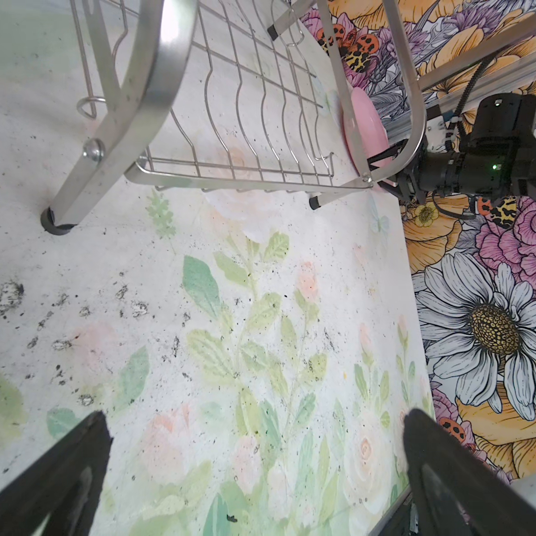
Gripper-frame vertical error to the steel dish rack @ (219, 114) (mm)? 73 mm up
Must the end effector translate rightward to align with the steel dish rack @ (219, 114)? no
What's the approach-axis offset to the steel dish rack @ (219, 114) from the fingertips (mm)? 268 mm
